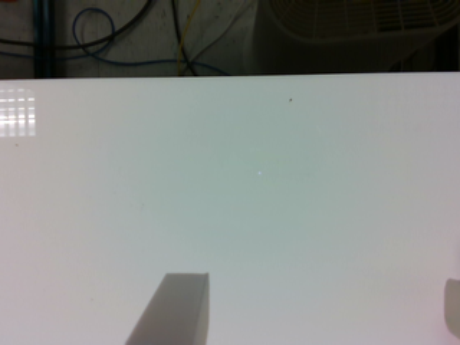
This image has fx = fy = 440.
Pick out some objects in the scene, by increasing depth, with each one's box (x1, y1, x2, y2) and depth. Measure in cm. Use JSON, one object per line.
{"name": "black cable", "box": [171, 0, 197, 76], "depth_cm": 121.9}
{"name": "black cable", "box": [0, 0, 154, 50], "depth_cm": 122.3}

